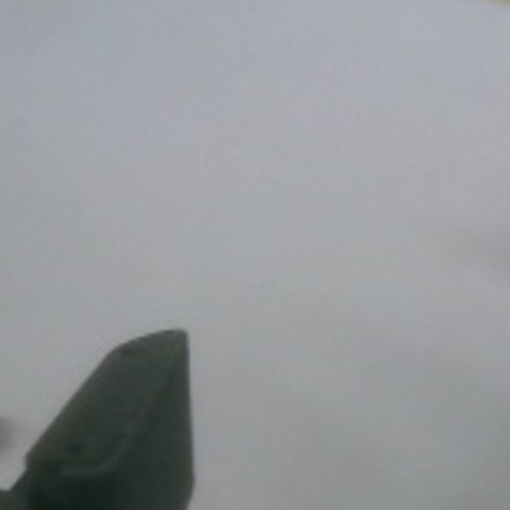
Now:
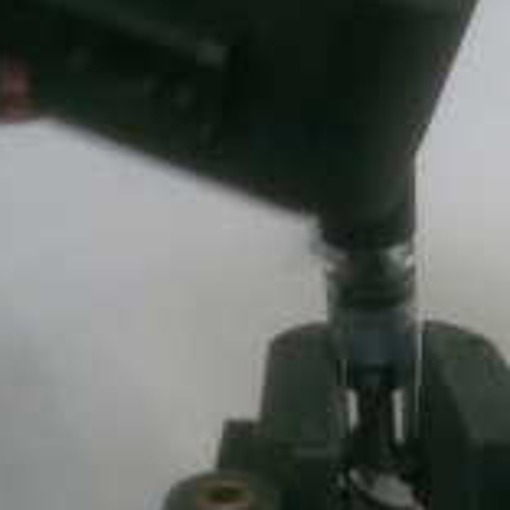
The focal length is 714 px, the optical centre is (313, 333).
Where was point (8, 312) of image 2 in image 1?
out of view
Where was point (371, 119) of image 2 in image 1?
moved
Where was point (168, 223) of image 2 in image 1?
out of view
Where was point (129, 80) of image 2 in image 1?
moved
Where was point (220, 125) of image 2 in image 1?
moved
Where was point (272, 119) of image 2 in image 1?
moved
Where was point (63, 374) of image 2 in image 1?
out of view
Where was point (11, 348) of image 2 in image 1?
out of view
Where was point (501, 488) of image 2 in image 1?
on the gripper
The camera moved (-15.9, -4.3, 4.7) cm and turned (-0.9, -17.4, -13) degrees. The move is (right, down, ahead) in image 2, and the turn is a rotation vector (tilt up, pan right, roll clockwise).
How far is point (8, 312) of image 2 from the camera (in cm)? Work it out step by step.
Match in image 1: out of view, so can't triangulate
Estimated depth: about 24.5 cm
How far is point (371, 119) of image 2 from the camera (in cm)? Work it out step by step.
Match in image 1: it moved, so can't triangulate
Estimated depth: about 5.4 cm
